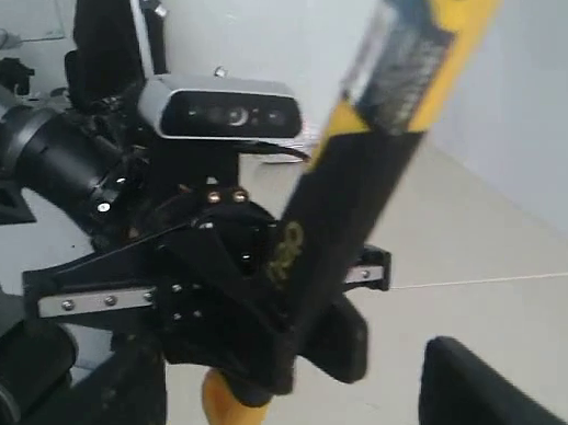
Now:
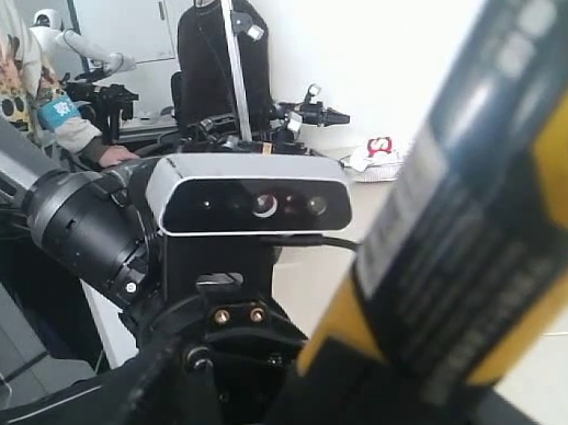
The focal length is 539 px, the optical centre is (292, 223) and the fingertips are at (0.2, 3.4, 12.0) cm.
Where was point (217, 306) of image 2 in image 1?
[209, 190]
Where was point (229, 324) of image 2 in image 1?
[220, 202]
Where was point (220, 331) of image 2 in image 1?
[218, 206]
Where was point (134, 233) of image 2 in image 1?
[104, 159]
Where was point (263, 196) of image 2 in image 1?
[236, 108]
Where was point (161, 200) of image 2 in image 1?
[156, 110]
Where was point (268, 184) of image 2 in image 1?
[238, 98]
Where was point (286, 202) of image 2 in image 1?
[253, 113]
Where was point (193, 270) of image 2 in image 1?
[172, 179]
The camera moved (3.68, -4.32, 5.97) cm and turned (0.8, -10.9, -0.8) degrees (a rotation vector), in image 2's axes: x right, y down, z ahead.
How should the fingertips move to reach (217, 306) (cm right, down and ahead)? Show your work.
Same point in image 1: (209, 190)
Lens distortion: small
With the camera's turn undone = (209, 190) rotated by (-0.8, 10.9, 0.8) degrees = (313, 197)
Shift in y = 197 - 306 = -109 px
Pixels from centre = 197 - 223 = -26 px
Depth = (focal length * move down - pixels from centre * move ahead) / shift = (539 * (-4.32) - (-26) * 5.97) / (-109) = (-2328.48 - (-155.22)) / (-109) = -2173.26 / (-109) = 19.9 cm
Right of the camera = (x - centre x) * depth / focal length = (217 - 292) * 19.9 / 539 = -2.8 cm
Down from the camera = (y - centre y) * depth / focal length = (306 - 223) * 19.9 / 539 = 3.1 cm
Offset = (right, down, depth) - fingertips = (-2.8, 3.1, 19.9) - (0.2, 3.4, 12.0) = (-3.0, -0.3, 7.9) cm
Between the fingers? no
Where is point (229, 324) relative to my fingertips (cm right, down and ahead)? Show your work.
Same point in image 1: (220, 202)
Lens distortion: small
With the camera's turn undone = (220, 202) rotated by (-0.8, 10.9, 0.8) degrees = (323, 209)
Shift in y = 209 - 324 = -115 px
Pixels from centre = 209 - 223 = -14 px
Depth = (focal length * move down - pixels from centre * move ahead) / shift = (539 * (-4.32) - (-14) * 5.97) / (-115) = (-2328.48 - (-83.58)) / (-115) = -2244.9 / (-115) = 19.5 cm
Right of the camera = (x - centre x) * depth / focal length = (229 - 292) * 19.5 / 539 = -2.3 cm
Down from the camera = (y - centre y) * depth / focal length = (324 - 223) * 19.5 / 539 = 3.7 cm
Offset = (right, down, depth) - fingertips = (-2.3, 3.7, 19.5) - (0.2, 3.4, 12.0) = (-2.5, 0.3, 7.5) cm
Between the fingers? no
